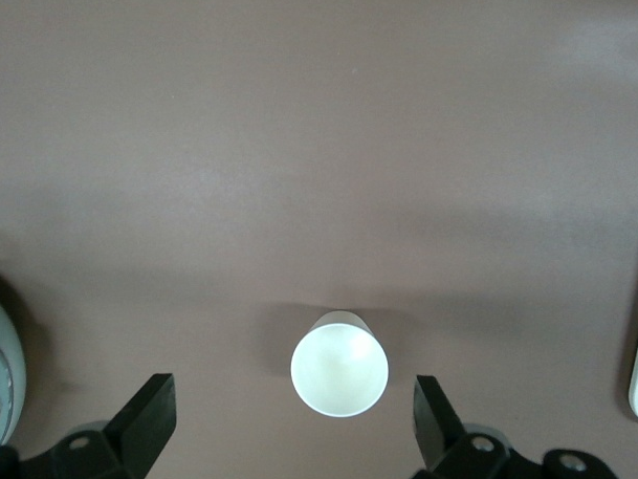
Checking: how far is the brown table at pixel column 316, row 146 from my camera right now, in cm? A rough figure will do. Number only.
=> 39
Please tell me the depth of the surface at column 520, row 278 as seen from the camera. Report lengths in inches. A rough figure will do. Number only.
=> 15
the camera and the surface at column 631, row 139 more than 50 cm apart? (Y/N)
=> N.
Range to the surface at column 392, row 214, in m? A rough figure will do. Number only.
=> 0.39
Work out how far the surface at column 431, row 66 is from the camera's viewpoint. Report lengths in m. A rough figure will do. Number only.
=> 0.38
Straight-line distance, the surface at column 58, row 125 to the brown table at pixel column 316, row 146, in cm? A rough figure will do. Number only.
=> 26
